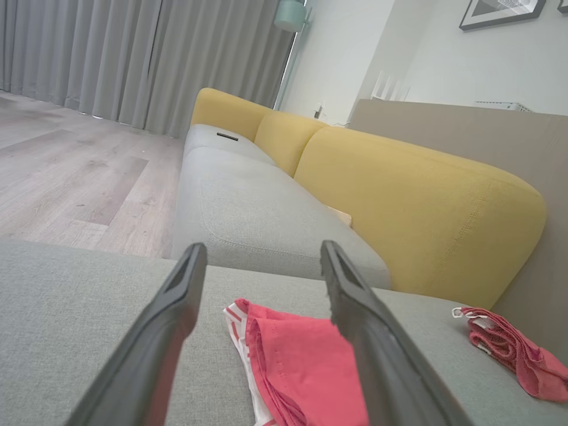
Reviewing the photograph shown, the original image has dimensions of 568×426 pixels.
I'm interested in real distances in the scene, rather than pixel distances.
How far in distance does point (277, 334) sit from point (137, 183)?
66.15 inches

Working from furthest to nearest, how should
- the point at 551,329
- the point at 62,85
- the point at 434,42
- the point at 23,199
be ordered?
the point at 62,85 → the point at 434,42 → the point at 23,199 → the point at 551,329

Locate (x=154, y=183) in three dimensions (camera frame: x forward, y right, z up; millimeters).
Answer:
(1760, -814, 184)

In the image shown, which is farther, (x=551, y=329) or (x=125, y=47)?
(x=125, y=47)

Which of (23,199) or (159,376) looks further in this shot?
(23,199)

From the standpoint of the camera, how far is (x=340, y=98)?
2.14 m

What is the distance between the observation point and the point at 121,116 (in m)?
3.23

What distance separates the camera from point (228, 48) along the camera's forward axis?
3.32 metres

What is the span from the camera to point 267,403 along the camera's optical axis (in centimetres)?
21.7

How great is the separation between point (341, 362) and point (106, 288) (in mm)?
261

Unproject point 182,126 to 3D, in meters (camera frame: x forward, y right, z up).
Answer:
(3.472, -1.237, 1.049)

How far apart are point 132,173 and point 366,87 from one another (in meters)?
1.60

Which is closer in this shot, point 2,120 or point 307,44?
point 2,120

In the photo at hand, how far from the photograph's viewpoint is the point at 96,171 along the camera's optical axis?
5.280 ft

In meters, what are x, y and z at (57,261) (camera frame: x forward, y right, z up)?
(0.326, -0.277, -0.059)

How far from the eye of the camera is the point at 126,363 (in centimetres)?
5.7

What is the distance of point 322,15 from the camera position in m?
2.86

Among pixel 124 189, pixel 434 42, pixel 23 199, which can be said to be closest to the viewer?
pixel 23 199

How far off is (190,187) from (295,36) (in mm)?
3253

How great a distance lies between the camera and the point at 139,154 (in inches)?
89.33

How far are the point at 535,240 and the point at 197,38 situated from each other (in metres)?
3.53

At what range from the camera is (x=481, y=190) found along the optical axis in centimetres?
73.9

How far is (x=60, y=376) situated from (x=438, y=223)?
83.2 centimetres
